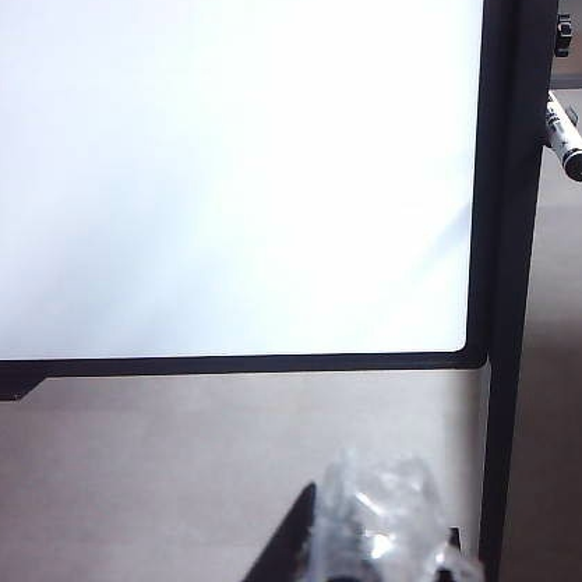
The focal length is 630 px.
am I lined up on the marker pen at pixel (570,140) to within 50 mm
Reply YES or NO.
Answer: NO.
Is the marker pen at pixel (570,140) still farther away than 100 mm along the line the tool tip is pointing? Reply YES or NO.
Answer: YES.
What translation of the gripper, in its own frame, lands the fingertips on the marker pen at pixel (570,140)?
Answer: Right by 101 mm, down by 47 mm, forward by 255 mm.
